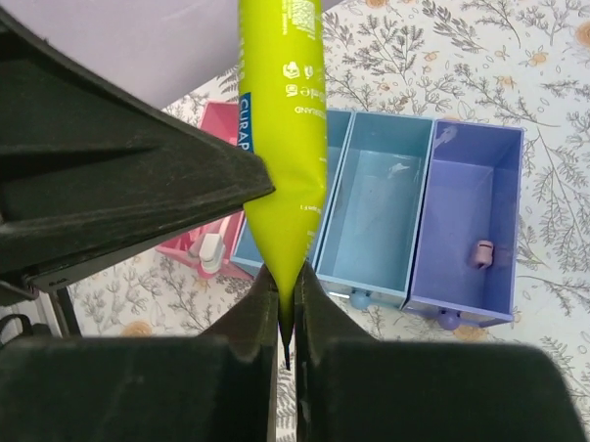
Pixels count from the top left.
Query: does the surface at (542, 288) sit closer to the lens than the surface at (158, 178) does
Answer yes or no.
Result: No.
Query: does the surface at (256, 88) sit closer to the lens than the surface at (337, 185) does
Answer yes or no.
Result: Yes.
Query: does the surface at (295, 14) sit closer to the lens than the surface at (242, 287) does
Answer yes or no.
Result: Yes.
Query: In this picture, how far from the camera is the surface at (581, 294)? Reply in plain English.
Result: Around 34.3 cm.
